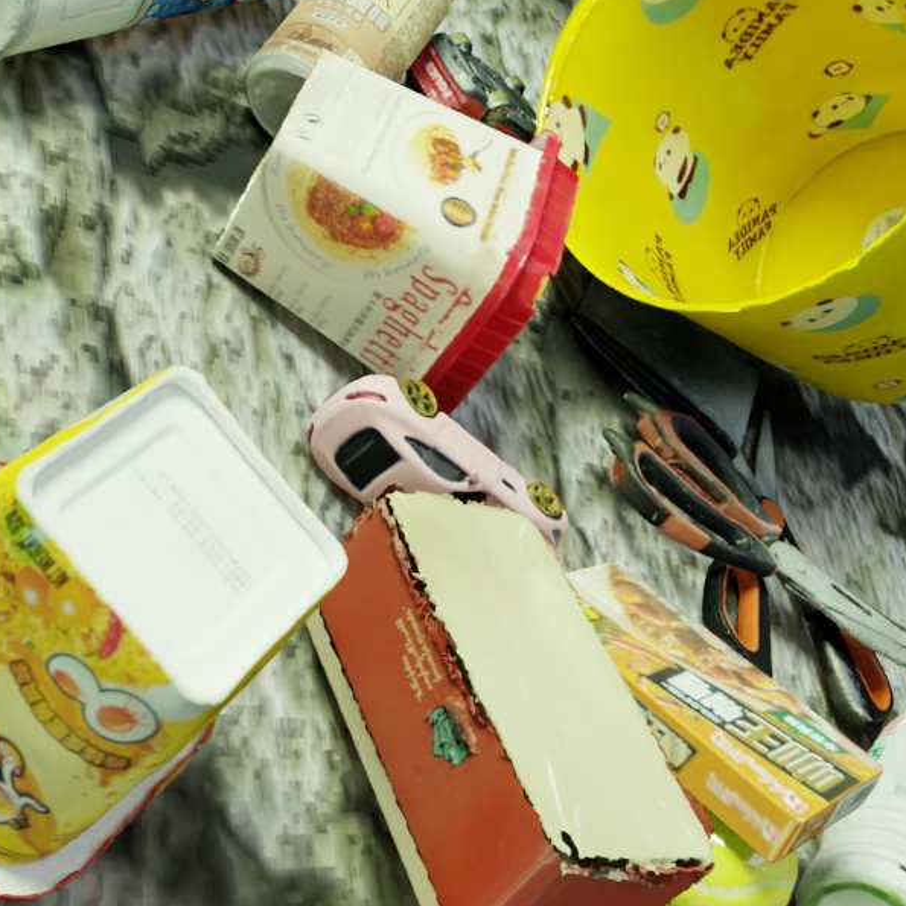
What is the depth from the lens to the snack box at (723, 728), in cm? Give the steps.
Opposite edges: (567, 576), (858, 805)
Actual span across the view: about 15.7 cm
Apparent span = sqrt((858 - 567)^2 + (805 - 576)^2) = 370 px
Focal length: about 1400 px
Depth = focal length * actual span / apparent span = 1400 * 15.7 / 370 = 59.4 cm
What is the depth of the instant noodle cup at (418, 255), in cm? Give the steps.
Opposite edges: (260, 160), (534, 310)
Actual span across the view: about 13.5 cm
Apparent span = sqrt((534 - 260)^2 + (310 - 160)^2) = 312 px
Depth = focal length * actual span / apparent span = 1400 * 13.5 / 312 = 60.6 cm
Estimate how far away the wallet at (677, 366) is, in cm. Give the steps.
Opposite edges: (574, 302), (754, 421)
Actual span across the view: about 12.1 cm
Apparent span = sqrt((754 - 574)^2 + (421 - 302)^2) = 216 px
Depth = focal length * actual span / apparent span = 1400 * 12.1 / 216 = 78.4 cm
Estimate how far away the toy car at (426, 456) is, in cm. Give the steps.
Opposite edges: (307, 440), (559, 499)
Actual span across the view: about 10.7 cm
Apparent span = sqrt((559 - 307)^2 + (499 - 440)^2) = 259 px
Depth = focal length * actual span / apparent span = 1400 * 10.7 / 259 = 57.8 cm
